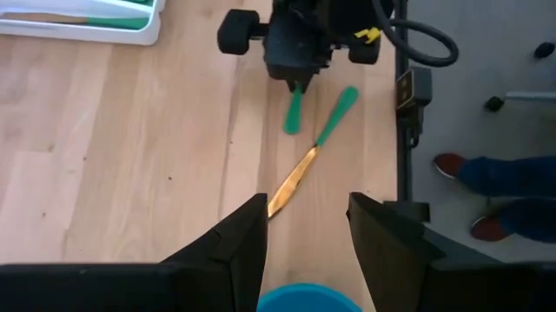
Q1. Would moving the gripper 74 centimeters in its pointing direction leave it still before the teal handle located at (350, 94)?
A1. No.

Q2. how far is the teal handle located at (350, 94) off the gripper centerline, left or right? Use a full sentence.
A2. The off-center distance of the teal handle located at (350, 94) from the gripper centerline is 8.9 centimeters to the right.

